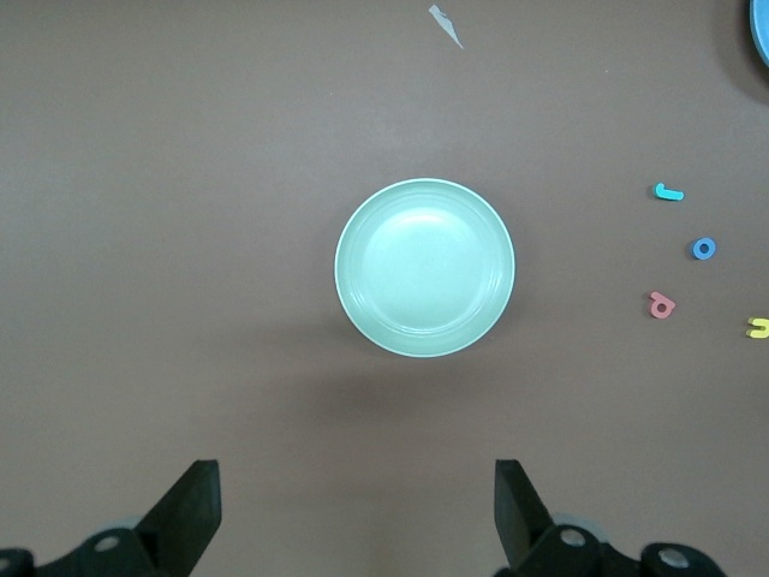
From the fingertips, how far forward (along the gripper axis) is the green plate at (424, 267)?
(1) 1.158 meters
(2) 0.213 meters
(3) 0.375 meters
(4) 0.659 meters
3
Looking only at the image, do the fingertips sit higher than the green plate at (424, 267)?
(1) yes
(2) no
2
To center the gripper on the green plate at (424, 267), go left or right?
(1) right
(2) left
1
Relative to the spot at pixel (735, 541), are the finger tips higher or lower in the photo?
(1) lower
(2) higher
2
